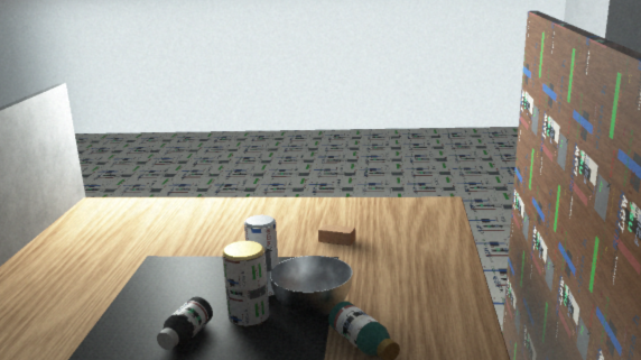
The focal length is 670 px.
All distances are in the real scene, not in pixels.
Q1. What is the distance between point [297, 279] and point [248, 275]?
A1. Around 14.8 cm

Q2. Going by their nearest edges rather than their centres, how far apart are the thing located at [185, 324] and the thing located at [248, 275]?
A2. Around 2.4 cm

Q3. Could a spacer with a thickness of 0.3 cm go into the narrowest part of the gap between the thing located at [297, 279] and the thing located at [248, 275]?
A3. Yes

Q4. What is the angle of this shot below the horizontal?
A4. Around 18 deg

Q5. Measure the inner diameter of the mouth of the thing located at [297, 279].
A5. Around 13.1 cm

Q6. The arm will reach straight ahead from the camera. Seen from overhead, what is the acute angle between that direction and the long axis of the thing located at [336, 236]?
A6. Around 69 deg

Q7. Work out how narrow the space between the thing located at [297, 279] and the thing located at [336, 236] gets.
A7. Around 19.2 cm

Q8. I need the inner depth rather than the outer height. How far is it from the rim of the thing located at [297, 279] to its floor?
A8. Around 5.7 cm

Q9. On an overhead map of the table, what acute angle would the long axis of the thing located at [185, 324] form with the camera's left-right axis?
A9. Around 69 deg

